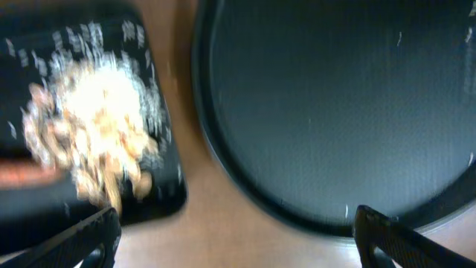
To be level with the large round black tray at 335,112, the gripper must still advance 157 mm.
The straight-line distance between the gripper tips and the flat black tray at 161,185 is 163 mm.
In the left-right direction, the large round black tray at 335,112 is displaced from the claw by 98 mm right.
